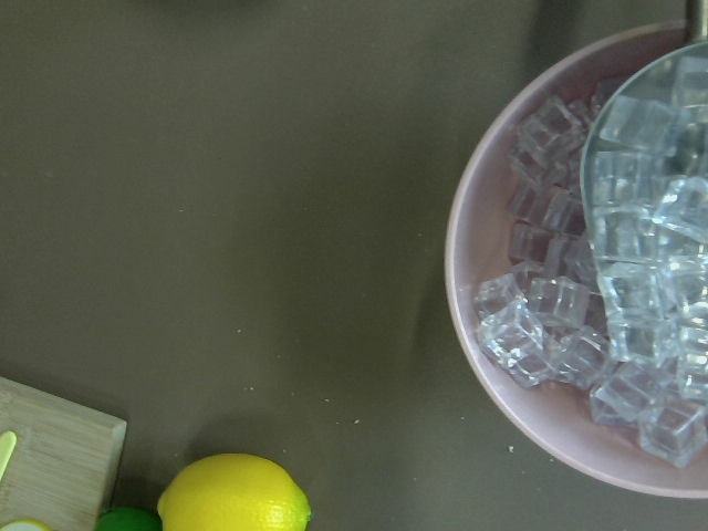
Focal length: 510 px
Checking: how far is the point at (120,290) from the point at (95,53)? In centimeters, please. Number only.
16.3

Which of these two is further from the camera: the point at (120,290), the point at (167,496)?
point at (120,290)

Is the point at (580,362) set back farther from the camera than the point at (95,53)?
No.

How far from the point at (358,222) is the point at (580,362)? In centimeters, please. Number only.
15.3

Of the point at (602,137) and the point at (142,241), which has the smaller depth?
point at (602,137)

